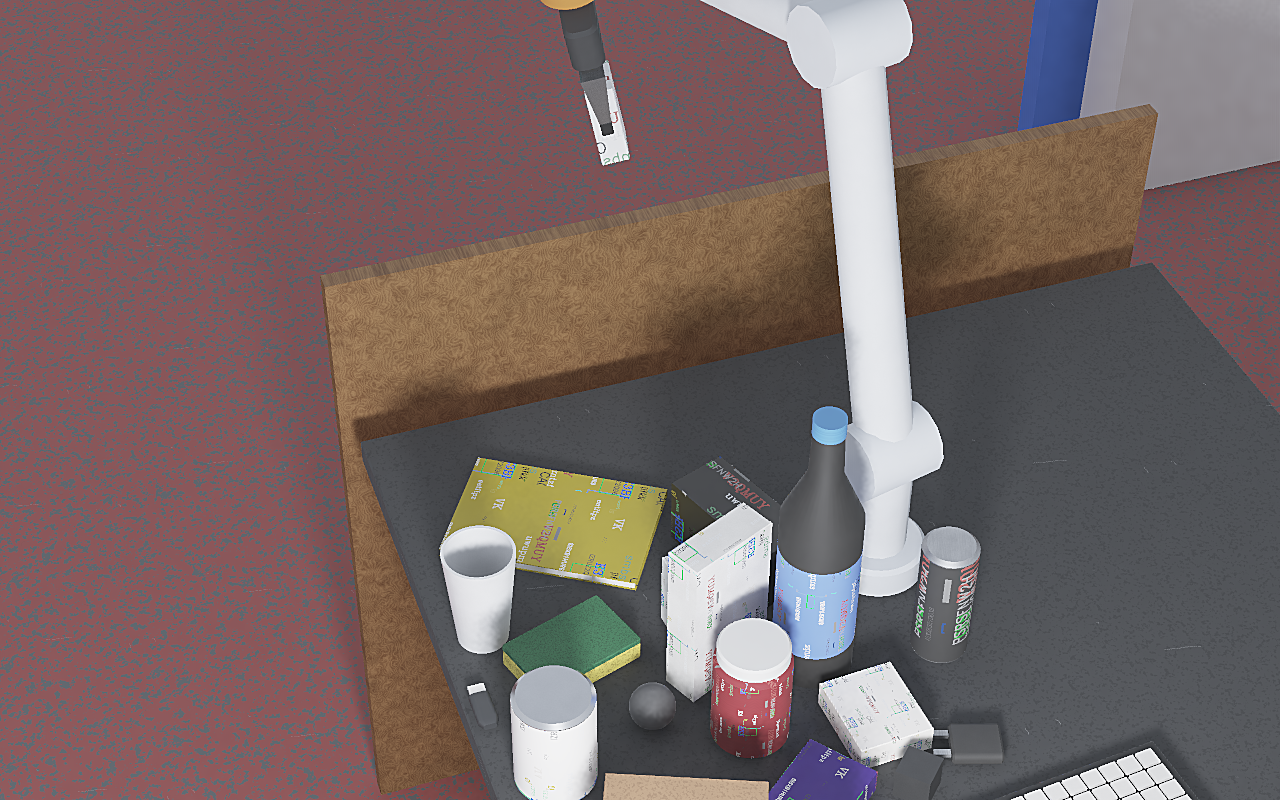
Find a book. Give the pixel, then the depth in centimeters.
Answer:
[564, 520], 224.7 centimeters

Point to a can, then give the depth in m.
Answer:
(554,733), 1.923 m

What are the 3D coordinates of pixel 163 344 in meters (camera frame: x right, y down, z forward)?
(-0.723, -0.084, 3.452)

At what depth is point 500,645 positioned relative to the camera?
213.0 centimetres

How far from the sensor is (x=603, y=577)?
218.9 cm

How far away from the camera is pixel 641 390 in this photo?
240.8 cm

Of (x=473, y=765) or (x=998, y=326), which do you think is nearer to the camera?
(x=998, y=326)

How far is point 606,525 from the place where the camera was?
224.2 centimetres

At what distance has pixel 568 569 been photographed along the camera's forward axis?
86.47 inches

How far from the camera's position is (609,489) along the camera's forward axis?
2.28m

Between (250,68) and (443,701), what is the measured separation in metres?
1.66

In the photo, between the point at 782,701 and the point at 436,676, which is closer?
the point at 782,701

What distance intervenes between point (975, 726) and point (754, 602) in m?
0.23

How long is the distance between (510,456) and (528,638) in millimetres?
277

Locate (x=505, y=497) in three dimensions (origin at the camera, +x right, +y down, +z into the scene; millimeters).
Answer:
(-134, 97, 2271)

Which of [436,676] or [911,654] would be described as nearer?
[911,654]

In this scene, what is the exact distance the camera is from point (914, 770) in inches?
78.09

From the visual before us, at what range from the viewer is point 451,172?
378.7 centimetres

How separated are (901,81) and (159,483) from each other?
1.54 metres
